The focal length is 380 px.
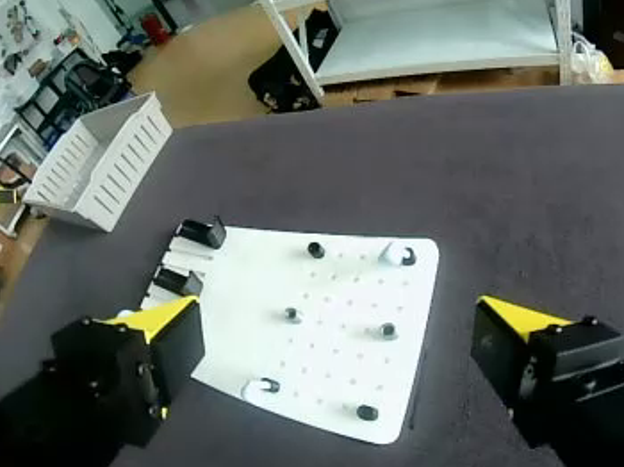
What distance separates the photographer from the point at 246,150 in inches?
18.74

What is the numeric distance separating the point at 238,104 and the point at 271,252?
1941mm

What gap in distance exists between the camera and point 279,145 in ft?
1.480

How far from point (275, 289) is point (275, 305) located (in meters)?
0.016

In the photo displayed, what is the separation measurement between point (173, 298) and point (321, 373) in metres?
0.190

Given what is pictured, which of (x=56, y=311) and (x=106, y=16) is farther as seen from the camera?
(x=106, y=16)

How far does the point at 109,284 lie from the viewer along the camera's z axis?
0.457m

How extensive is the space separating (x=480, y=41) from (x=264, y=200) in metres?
1.342

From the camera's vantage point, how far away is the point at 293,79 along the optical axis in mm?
1688

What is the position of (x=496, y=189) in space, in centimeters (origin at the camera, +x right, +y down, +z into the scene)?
(15.4, -3.3, 28.8)

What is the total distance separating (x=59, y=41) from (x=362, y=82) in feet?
11.427

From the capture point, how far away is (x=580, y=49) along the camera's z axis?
3.308ft

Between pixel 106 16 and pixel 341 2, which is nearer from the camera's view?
pixel 341 2

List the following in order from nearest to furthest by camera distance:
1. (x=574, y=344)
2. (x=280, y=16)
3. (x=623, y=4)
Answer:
1. (x=574, y=344)
2. (x=623, y=4)
3. (x=280, y=16)

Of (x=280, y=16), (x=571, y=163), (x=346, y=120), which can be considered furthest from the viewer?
(x=280, y=16)

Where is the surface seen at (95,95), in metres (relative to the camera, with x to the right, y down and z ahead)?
(-1.490, -0.857, 2.120)

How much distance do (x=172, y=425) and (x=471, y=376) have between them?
0.858 ft

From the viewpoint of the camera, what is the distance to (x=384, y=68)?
144.3cm

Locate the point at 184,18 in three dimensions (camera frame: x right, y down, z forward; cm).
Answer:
(-157.4, -244.6, 373.8)

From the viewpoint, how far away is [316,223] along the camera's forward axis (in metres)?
0.357

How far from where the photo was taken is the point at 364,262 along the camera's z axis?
304 millimetres

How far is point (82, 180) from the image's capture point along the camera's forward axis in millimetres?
704

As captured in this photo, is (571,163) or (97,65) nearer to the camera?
(571,163)
